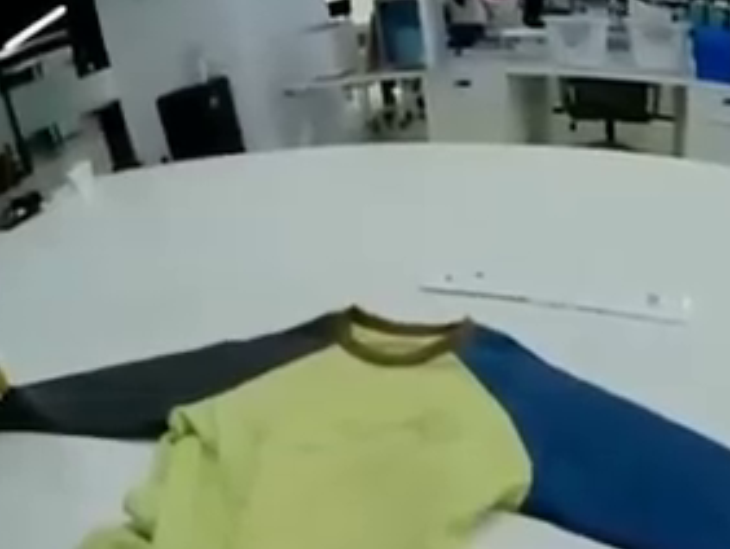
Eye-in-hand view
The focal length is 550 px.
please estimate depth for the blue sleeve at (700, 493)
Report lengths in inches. Around 12 inches.
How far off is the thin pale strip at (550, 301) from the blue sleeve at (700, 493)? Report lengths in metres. Roughly 0.28 metres in a straight line.
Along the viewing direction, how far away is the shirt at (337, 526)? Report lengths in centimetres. It's about 34 centimetres away.
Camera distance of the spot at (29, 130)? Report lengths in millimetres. 4997 millimetres, roughly.
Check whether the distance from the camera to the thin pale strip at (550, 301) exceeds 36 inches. No.
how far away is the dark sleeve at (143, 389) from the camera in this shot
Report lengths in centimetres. It's roughly 54 centimetres from the lens.
